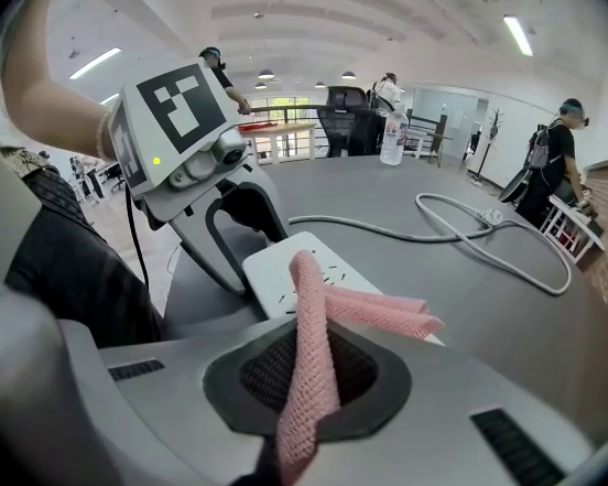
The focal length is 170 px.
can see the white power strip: yes
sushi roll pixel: no sushi roll visible
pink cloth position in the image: x=311, y=338
